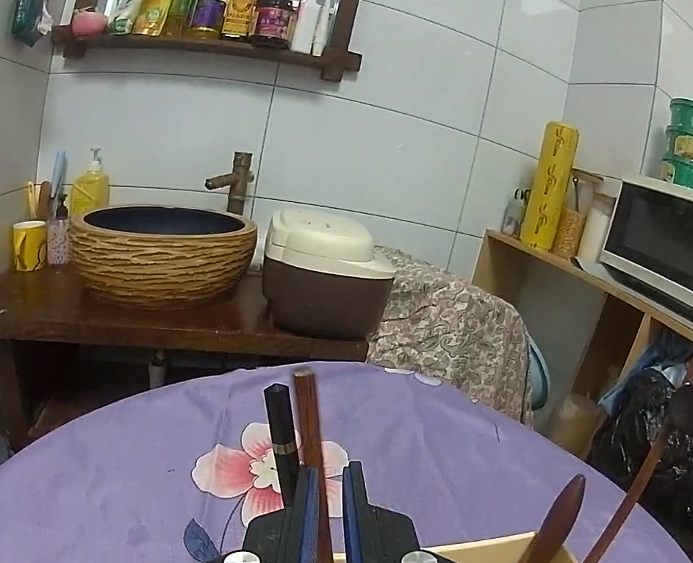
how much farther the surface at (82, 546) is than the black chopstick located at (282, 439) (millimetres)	131
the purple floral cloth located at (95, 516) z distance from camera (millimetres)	295
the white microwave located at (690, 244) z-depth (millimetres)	743
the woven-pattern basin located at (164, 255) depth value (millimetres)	697
